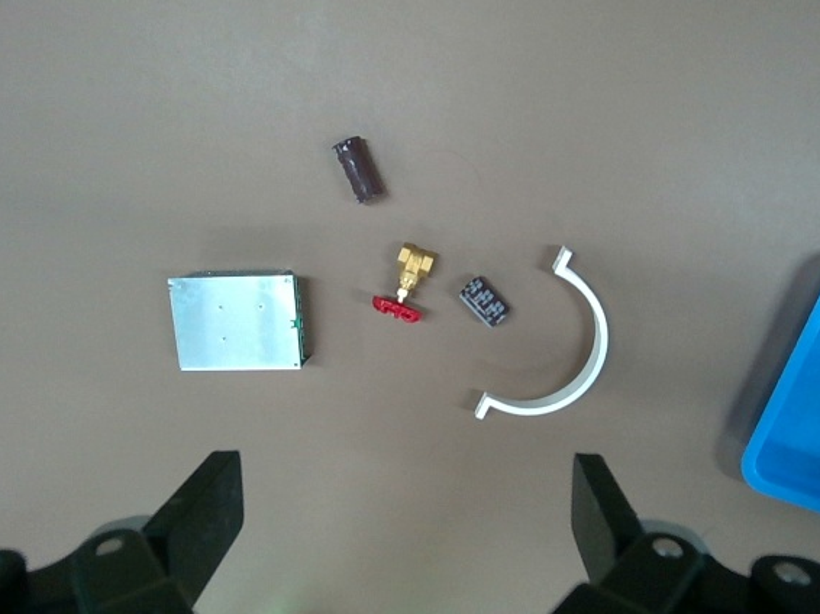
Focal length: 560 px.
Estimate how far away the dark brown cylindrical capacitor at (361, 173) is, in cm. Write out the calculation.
Physical size ≈ 6.1 cm
Opposite edges: (346, 139), (373, 197)
Apparent size = √((373 - 346)² + (197 - 139)²) = 64 px
Distance = focal length · physical size / apparent size = 560 · 6.1 / 64 = 53.4 cm
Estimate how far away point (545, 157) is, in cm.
55.7
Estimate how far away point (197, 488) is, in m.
0.127
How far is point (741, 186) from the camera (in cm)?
55.3
